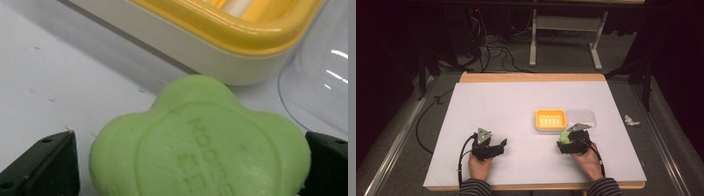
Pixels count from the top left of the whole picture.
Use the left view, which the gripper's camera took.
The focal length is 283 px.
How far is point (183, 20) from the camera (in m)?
0.098
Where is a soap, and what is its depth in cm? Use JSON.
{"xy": [200, 188], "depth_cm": 7.1}
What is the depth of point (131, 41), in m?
0.132
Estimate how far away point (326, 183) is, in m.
0.081
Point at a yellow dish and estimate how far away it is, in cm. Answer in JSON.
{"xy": [200, 20], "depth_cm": 9.4}
